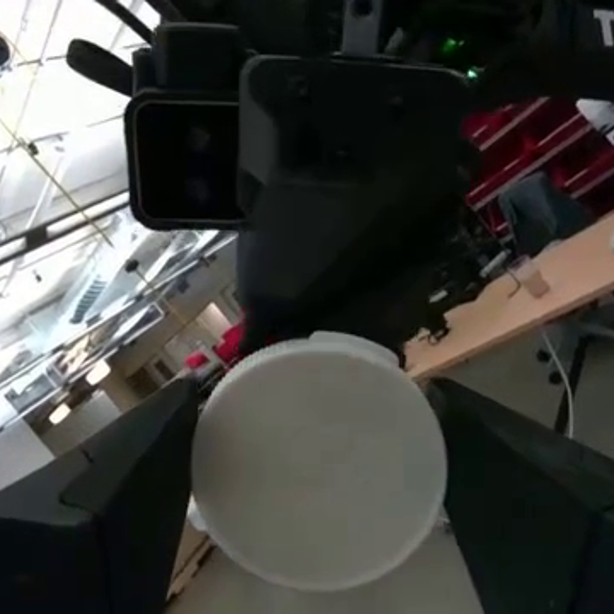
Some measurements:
my fingertips and the white cap: how far apart?
=> around 0.022 m
